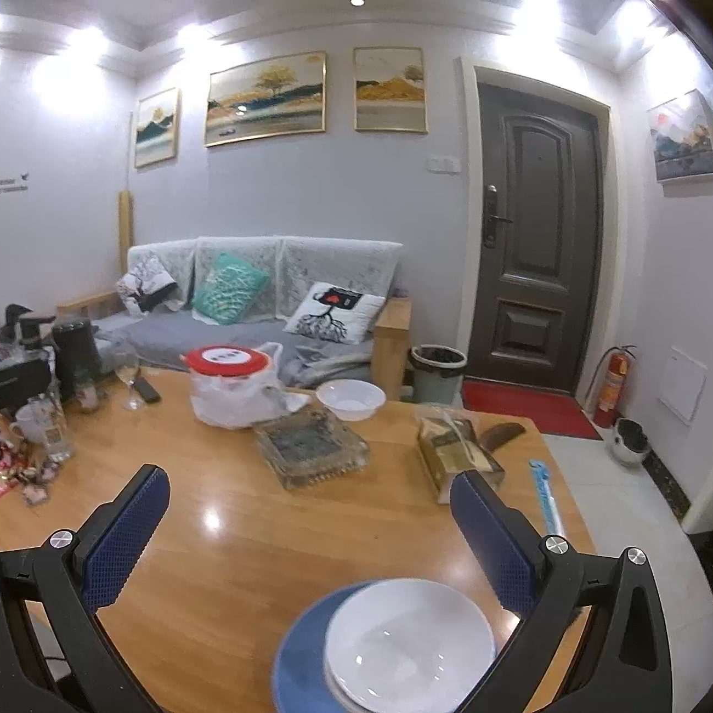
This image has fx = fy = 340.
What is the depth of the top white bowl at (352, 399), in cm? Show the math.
True span ≈ 14.2 cm
Opposite edges: (320, 400), (385, 400)
Span in the image = 385 - 320 = 65 px
Depth = focal length * true span / span in the image = 340 * 14.2 / 65 = 74.3 cm
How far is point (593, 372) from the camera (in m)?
1.56
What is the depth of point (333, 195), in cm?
170.4
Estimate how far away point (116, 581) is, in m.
0.07
